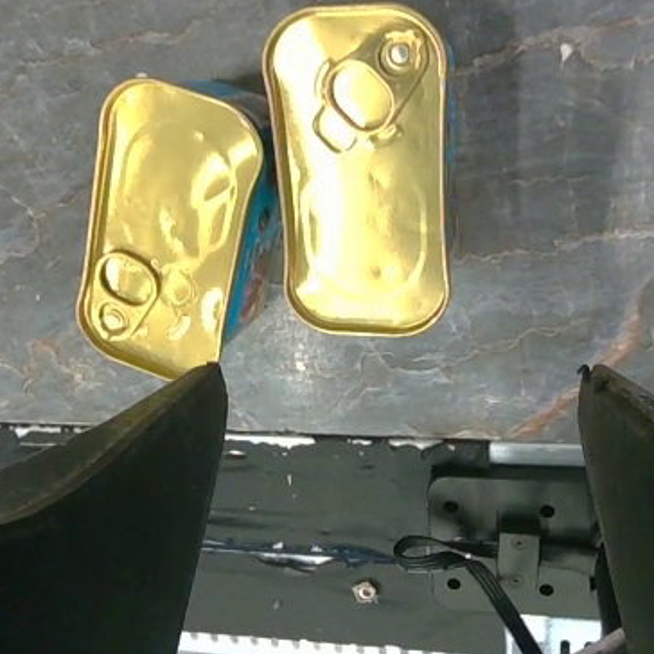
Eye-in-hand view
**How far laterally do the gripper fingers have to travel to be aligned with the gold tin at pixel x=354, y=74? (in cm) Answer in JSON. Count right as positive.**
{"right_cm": -1.3}

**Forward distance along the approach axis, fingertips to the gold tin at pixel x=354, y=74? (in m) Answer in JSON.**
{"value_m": 0.103}

